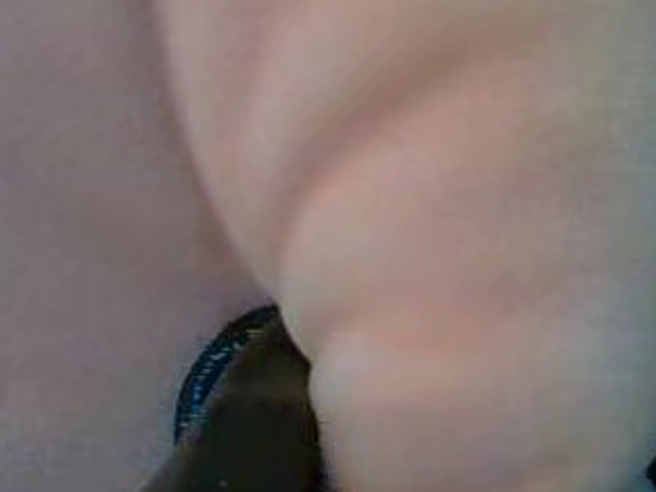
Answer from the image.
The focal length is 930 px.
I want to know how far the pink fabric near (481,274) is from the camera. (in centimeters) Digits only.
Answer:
6.8
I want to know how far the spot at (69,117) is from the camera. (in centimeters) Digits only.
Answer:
8.8
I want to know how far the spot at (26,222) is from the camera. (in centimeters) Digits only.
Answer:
9.1
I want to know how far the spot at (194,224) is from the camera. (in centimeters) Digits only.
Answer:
9.1
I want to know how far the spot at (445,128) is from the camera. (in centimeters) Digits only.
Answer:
6.8
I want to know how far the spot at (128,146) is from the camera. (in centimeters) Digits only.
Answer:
8.9
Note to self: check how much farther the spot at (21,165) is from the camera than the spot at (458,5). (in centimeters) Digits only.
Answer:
2.2
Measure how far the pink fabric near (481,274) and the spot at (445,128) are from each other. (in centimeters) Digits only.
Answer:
1.1
